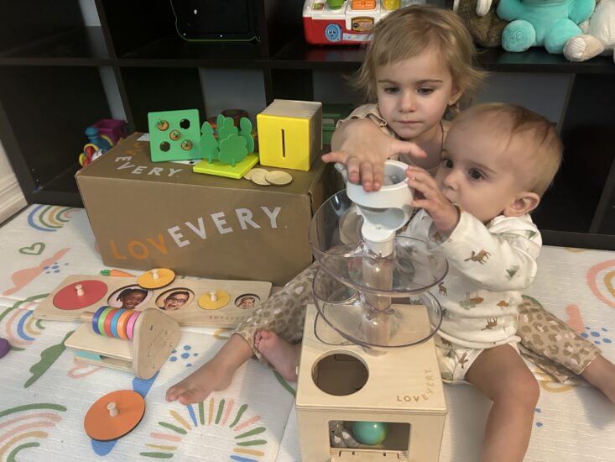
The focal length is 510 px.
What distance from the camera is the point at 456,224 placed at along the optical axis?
611 millimetres

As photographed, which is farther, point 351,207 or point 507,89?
point 507,89

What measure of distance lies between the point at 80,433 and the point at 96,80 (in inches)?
45.1

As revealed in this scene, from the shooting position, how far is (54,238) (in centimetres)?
128

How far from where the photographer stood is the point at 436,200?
1.91ft

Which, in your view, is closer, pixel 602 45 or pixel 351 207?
pixel 351 207

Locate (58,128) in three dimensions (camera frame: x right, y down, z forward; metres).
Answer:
(-0.72, -0.30, 1.47)

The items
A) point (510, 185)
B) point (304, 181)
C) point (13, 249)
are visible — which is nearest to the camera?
point (510, 185)

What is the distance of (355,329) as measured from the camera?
0.71 m

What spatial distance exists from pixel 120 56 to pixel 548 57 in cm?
94

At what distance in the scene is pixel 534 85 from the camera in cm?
136

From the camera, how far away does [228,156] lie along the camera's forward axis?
1029mm

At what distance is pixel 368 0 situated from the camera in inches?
43.6

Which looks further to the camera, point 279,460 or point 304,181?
point 304,181

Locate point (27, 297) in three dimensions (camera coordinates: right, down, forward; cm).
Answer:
(-59, 14, 108)

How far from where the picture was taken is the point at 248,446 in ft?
2.51

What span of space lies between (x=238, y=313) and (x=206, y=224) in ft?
0.63

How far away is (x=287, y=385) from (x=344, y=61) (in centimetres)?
65

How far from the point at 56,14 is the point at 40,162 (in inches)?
16.1

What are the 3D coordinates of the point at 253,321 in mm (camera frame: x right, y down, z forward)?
(-96, 162, 917)

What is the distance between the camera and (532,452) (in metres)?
0.75

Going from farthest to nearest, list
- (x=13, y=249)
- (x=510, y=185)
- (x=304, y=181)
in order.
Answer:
(x=13, y=249)
(x=304, y=181)
(x=510, y=185)

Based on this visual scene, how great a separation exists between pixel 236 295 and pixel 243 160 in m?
0.28
